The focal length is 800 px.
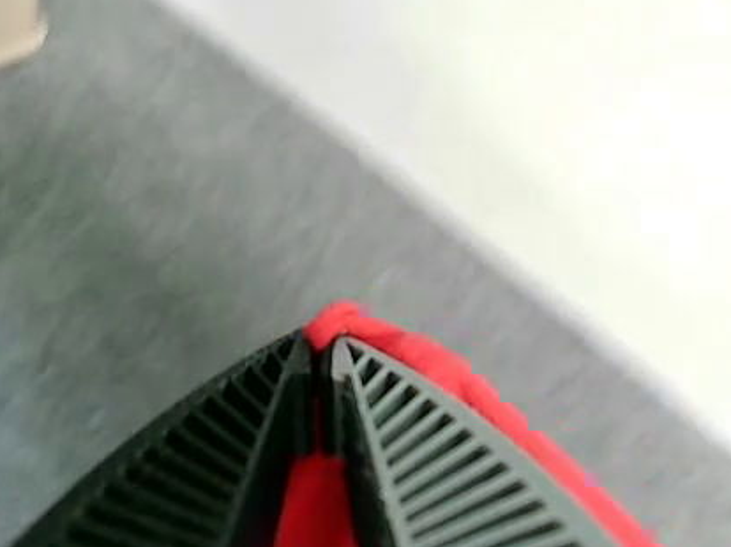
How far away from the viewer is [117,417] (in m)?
0.354

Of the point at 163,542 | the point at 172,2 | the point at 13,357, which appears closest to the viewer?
the point at 163,542

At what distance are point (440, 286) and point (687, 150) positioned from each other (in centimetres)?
14.1

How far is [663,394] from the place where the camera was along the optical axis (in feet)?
1.479

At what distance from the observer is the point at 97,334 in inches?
14.48

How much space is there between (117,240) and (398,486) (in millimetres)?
323

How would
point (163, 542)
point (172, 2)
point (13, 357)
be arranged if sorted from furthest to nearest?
point (172, 2) → point (13, 357) → point (163, 542)

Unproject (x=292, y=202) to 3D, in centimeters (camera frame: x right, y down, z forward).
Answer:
(-4.0, -3.9, 43.5)

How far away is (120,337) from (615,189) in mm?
260

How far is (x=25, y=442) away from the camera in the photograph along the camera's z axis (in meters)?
0.336

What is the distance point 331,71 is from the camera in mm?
462

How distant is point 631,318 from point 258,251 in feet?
0.702

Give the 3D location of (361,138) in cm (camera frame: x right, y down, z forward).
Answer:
(-0.3, -7.9, 46.7)

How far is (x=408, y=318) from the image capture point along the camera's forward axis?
42.0cm

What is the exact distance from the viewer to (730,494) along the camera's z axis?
0.436 m

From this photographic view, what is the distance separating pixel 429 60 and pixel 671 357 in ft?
0.709

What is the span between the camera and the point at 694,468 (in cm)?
43.6

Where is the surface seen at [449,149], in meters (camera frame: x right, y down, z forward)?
(0.048, -0.071, 0.457)

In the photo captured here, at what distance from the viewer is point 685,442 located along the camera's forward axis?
0.442 meters

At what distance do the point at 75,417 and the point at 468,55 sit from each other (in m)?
0.261

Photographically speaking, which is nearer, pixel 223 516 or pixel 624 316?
pixel 223 516
